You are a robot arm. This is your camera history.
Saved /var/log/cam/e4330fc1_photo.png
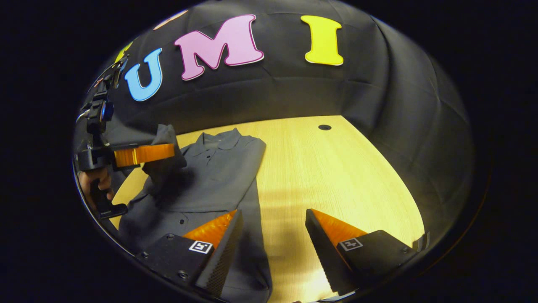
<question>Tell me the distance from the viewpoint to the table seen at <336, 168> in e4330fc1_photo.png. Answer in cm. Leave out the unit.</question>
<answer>32.2</answer>
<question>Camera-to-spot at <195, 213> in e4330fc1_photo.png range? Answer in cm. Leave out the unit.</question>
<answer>25.8</answer>
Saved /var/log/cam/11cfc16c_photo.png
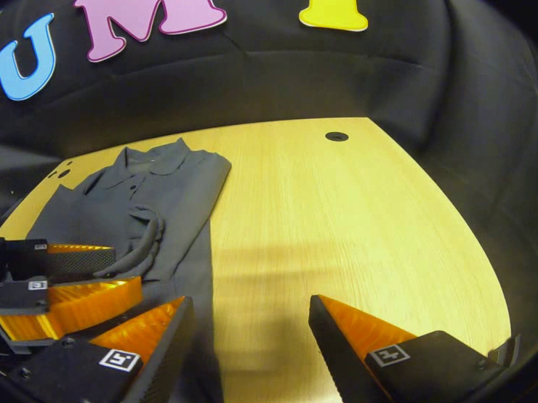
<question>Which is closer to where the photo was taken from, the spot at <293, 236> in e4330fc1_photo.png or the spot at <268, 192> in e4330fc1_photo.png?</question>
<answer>spot at <293, 236> in e4330fc1_photo.png</answer>
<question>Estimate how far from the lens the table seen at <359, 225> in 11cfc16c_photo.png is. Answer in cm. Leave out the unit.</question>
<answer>29.9</answer>
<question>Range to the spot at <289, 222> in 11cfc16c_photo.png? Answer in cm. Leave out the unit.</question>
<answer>31.7</answer>
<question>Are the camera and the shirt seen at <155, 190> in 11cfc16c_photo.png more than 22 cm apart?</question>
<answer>yes</answer>
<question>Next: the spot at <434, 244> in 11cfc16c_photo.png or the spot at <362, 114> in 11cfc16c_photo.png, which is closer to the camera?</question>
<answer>spot at <434, 244> in 11cfc16c_photo.png</answer>
